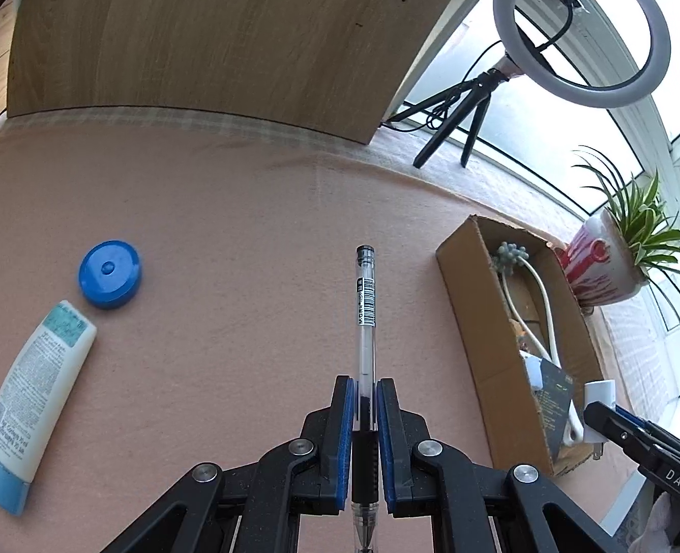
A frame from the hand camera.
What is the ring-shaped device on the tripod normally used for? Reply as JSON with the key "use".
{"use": "lighting for photos or videos"}
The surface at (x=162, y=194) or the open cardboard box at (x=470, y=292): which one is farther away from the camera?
the open cardboard box at (x=470, y=292)
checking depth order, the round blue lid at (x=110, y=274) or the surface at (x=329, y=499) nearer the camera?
the surface at (x=329, y=499)
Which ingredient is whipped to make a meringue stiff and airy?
Egg whites
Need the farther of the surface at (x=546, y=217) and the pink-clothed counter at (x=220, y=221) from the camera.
the surface at (x=546, y=217)
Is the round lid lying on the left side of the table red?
No, it's blue.
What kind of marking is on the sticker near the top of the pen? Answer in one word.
Barcode
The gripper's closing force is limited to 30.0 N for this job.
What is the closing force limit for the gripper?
30.0 N
